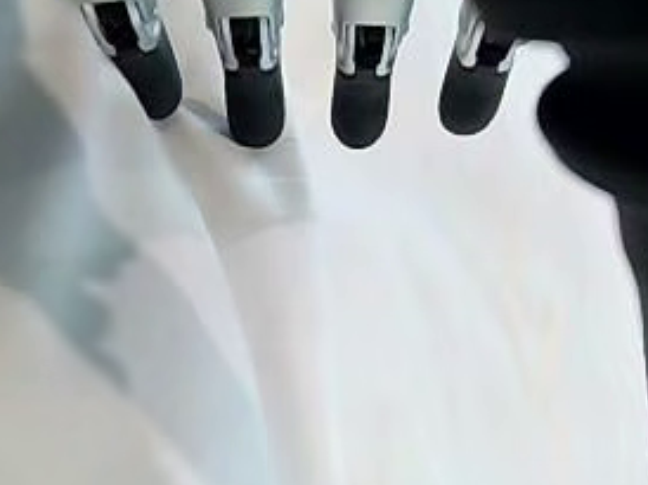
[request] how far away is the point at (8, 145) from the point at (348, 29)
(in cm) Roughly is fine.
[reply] 7
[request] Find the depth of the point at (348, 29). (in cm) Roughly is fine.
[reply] 16
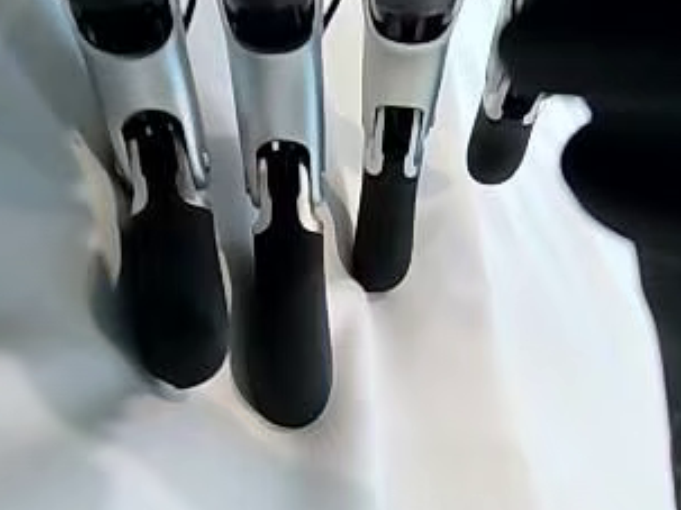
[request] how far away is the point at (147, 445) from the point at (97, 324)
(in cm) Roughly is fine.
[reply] 3
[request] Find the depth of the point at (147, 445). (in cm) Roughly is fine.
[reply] 14
